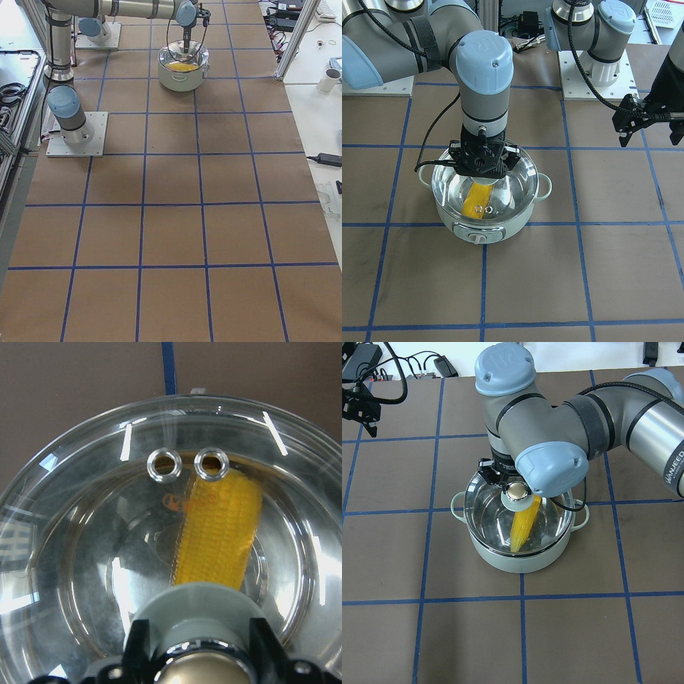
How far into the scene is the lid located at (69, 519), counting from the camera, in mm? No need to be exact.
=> Approximately 213 millimeters.
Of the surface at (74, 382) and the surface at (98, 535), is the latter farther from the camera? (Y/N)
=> N
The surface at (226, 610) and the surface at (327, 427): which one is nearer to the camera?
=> The surface at (226, 610).
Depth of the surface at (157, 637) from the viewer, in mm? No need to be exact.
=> That's 150 millimeters.
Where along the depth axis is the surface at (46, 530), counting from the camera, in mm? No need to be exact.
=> That's 203 millimeters.
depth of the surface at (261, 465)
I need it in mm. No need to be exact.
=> About 206 millimeters.
